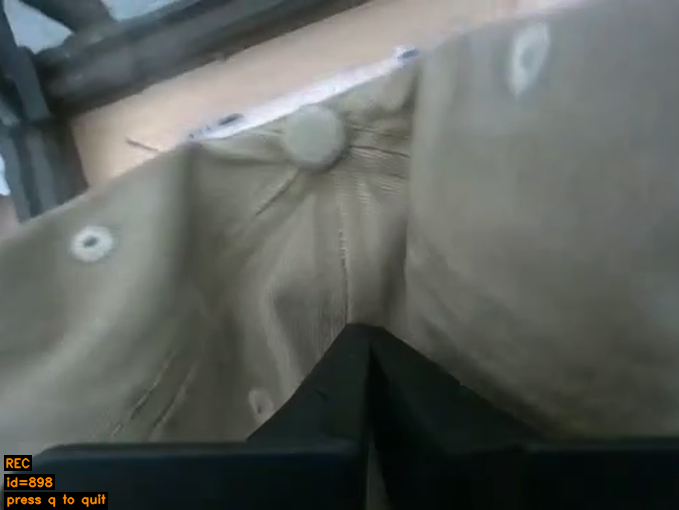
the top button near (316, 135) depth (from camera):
0.12 metres
